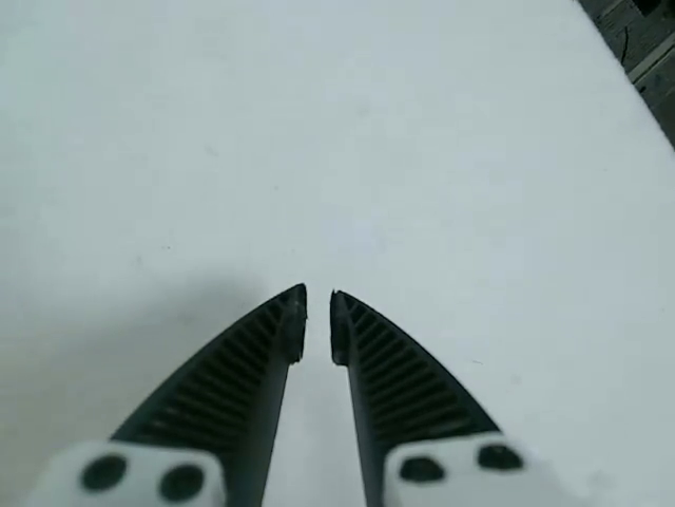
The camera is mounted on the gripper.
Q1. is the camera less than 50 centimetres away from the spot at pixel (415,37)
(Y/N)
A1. Y

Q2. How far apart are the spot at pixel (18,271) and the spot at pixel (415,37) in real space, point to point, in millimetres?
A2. 198 millimetres

